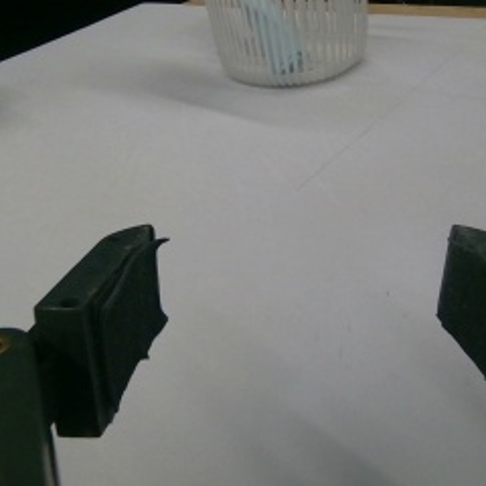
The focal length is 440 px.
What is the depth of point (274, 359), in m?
0.16
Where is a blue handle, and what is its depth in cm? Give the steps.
Pixel: (278, 41)
Endpoints: (259, 40), (292, 24)
Size in pixels = sqrt((292 - 259)^2 + (40 - 24)^2) = 37 px
Actual size ≈ 2.6 cm
Depth = focal length * actual size / size in pixels = 440 * 2.6 / 37 = 30.9 cm
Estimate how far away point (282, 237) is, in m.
0.21
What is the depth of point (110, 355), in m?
0.07
